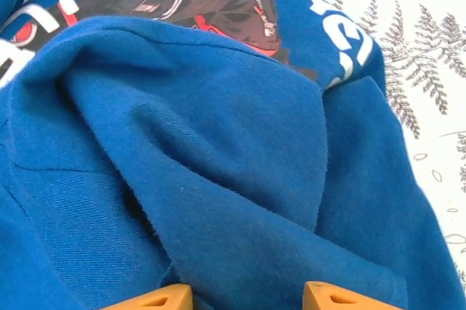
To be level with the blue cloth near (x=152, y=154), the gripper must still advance 0.6 inches.
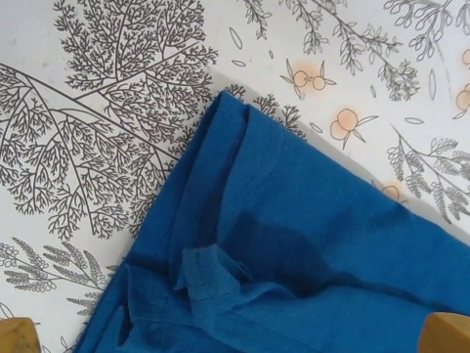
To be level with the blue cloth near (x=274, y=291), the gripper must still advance 2.1 inches.
